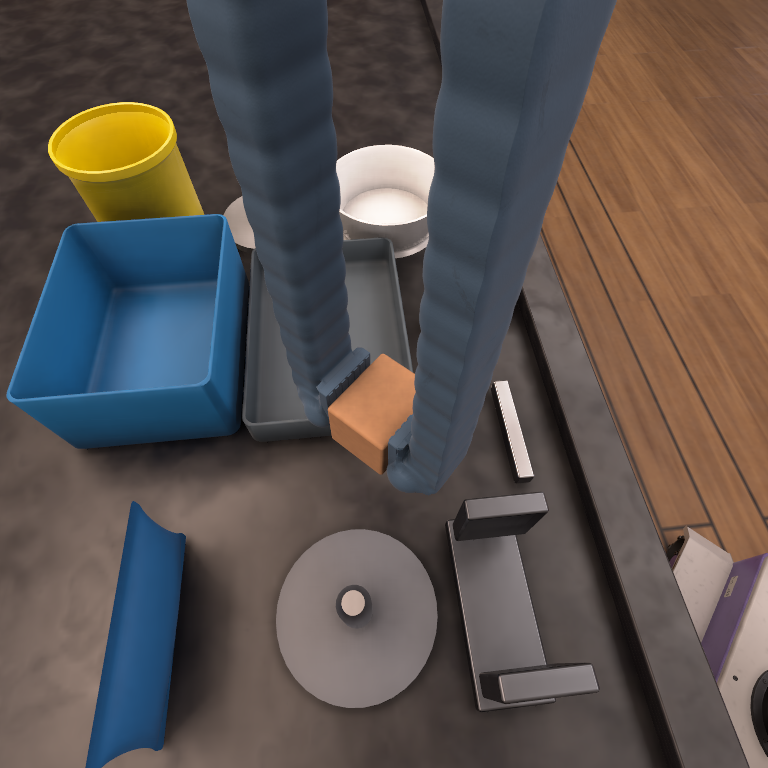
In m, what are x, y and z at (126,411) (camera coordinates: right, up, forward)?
(-0.189, -0.020, 0.348)

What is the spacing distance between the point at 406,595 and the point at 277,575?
0.10m

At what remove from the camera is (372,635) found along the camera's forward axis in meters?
0.31

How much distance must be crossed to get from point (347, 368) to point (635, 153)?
2.33 m

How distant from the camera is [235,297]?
16.68 inches

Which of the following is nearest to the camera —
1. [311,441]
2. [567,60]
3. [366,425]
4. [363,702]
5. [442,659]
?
[567,60]

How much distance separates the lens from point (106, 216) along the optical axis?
1.426 feet

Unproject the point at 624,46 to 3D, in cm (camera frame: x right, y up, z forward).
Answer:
(128.8, 180.7, 253.7)

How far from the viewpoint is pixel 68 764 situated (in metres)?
0.29

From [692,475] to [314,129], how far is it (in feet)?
4.86

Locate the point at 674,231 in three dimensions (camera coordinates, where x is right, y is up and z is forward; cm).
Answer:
(110.5, 58.0, 180.3)

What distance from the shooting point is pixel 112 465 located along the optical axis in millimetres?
389

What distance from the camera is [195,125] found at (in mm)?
638

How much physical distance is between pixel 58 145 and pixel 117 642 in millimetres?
415

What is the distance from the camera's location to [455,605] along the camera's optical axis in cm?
33.6

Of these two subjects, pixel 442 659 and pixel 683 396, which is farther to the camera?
pixel 683 396

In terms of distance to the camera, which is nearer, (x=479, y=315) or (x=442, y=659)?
(x=479, y=315)

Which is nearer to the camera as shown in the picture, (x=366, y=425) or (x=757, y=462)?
(x=366, y=425)

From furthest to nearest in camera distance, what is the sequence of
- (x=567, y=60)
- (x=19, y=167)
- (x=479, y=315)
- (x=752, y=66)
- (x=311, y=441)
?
(x=752, y=66) → (x=19, y=167) → (x=311, y=441) → (x=479, y=315) → (x=567, y=60)

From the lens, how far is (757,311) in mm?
1602

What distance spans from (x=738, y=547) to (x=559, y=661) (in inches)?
47.53

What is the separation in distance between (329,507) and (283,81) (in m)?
0.30

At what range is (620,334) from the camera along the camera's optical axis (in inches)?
61.12
